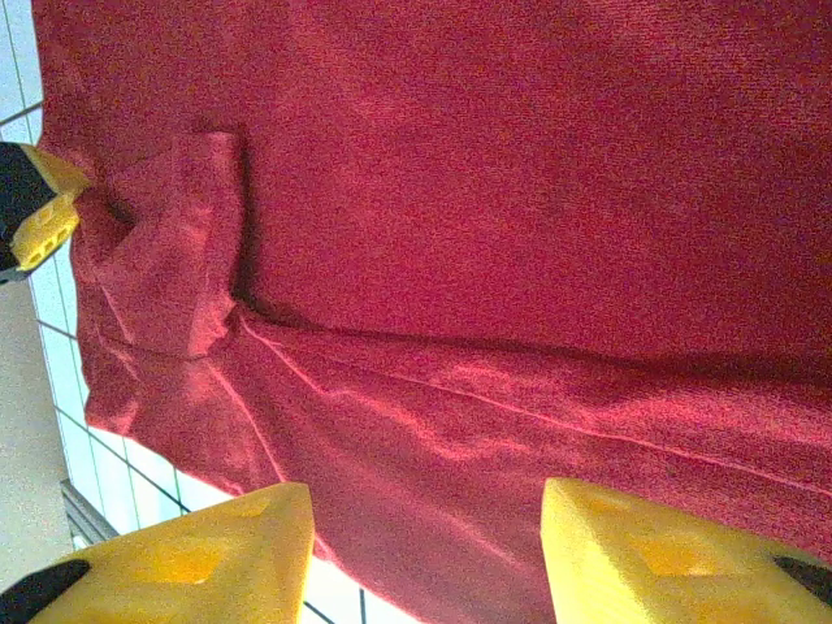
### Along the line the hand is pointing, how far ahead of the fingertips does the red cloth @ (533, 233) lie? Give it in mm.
74 mm

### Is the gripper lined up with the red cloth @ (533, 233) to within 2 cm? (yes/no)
no

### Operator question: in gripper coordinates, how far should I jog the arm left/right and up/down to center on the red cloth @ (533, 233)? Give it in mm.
31 mm to the right and 28 mm up

